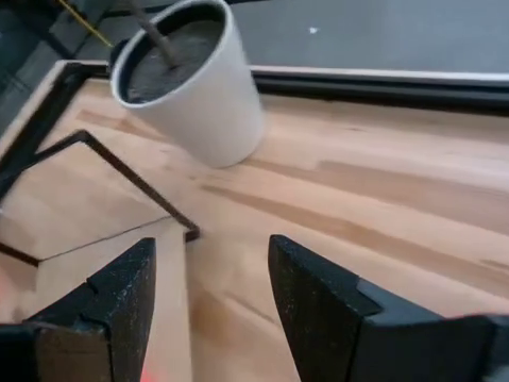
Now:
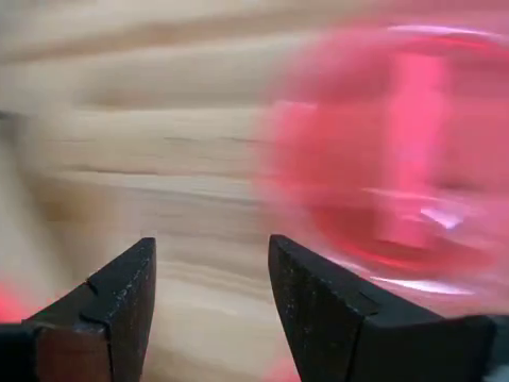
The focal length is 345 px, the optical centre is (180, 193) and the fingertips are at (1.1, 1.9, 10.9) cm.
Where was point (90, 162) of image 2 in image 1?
[241, 294]
